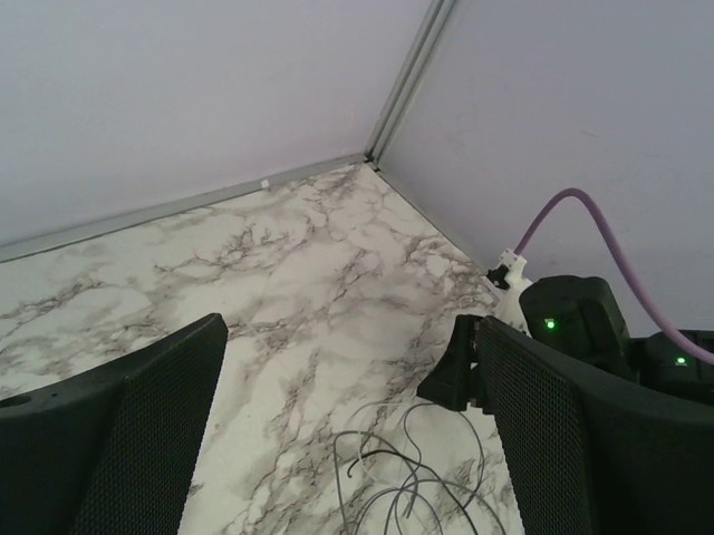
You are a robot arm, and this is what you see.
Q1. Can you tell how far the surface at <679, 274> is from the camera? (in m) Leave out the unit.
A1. 0.642

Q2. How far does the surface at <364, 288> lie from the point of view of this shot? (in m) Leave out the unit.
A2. 0.641

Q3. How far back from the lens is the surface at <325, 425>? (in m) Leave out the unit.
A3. 0.482

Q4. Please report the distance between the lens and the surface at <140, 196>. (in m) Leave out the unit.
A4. 0.594

